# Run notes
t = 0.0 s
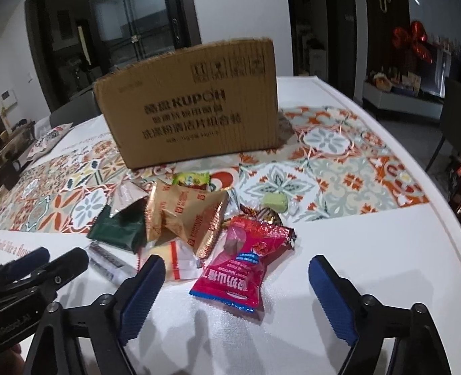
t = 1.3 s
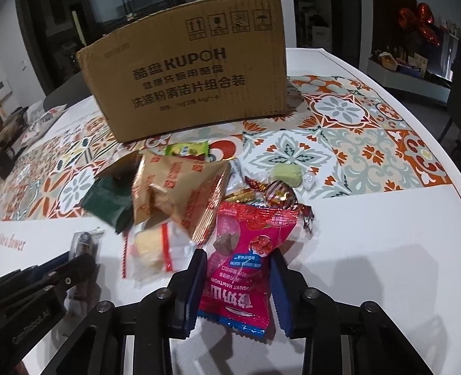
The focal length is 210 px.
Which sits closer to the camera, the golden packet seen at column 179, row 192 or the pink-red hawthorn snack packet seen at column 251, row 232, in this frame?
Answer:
pink-red hawthorn snack packet
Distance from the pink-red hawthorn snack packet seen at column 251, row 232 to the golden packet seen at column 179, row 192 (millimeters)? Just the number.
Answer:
58
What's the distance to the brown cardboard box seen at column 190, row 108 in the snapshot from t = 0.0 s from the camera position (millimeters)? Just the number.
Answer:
241
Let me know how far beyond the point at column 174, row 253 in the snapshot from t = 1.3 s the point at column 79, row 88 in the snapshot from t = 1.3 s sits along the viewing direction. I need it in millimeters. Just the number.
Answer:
549
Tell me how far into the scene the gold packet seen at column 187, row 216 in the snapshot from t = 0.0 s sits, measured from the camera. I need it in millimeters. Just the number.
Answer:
174
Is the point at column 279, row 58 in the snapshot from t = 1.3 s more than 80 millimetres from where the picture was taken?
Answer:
yes
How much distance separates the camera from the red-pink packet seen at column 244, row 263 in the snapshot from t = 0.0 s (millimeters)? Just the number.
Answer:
141
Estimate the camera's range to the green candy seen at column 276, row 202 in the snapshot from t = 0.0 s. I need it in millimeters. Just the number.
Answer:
201
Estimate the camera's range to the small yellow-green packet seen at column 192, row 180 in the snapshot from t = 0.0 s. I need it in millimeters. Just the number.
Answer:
248
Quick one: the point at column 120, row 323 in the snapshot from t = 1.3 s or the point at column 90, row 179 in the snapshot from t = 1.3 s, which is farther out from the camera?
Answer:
point at column 90, row 179 in the snapshot from t = 1.3 s
